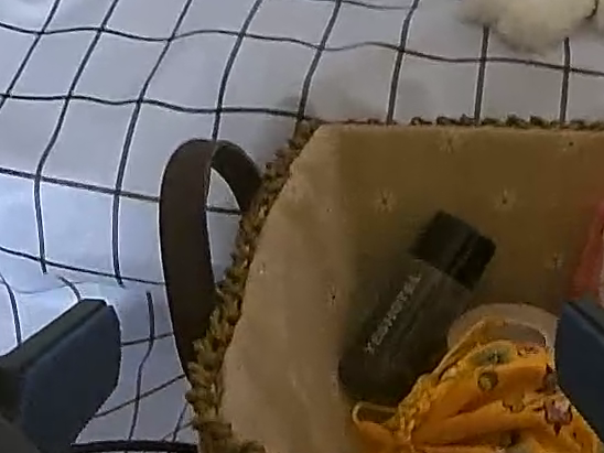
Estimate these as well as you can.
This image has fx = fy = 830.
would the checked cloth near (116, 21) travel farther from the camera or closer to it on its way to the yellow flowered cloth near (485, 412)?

closer

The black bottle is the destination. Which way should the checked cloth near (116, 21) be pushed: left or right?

right

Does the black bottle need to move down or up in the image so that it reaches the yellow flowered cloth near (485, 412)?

down

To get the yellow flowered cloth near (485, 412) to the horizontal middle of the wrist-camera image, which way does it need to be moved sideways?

left

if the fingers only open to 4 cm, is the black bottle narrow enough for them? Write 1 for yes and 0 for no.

1

